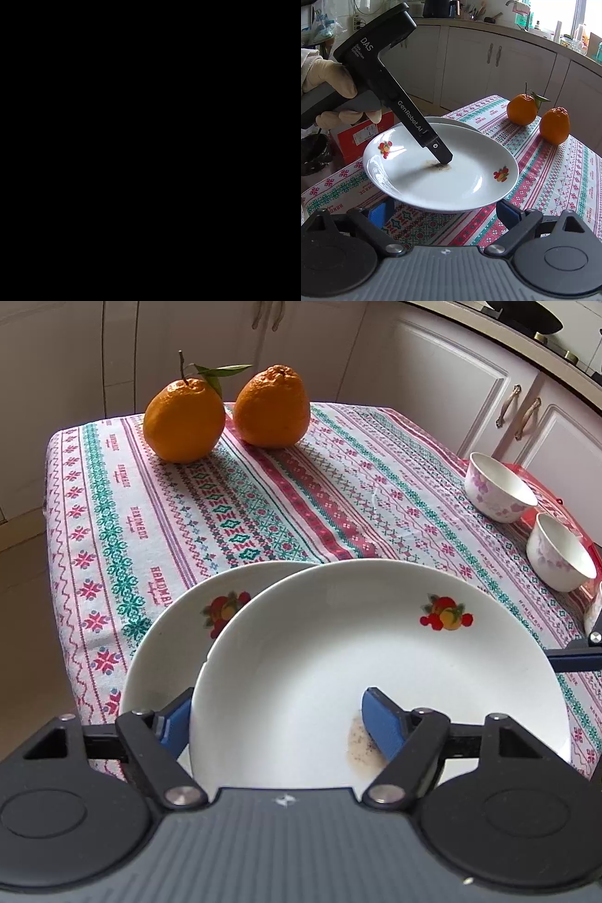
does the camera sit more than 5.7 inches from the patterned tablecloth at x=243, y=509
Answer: Yep
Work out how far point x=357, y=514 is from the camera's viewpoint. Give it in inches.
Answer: 12.5 inches
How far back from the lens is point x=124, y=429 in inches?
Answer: 12.6 inches
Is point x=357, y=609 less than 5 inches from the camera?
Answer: Nope
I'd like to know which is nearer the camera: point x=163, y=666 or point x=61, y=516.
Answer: Point x=163, y=666
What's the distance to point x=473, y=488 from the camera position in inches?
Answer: 15.0 inches
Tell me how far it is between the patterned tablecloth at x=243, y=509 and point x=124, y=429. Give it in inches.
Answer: 7.8 inches
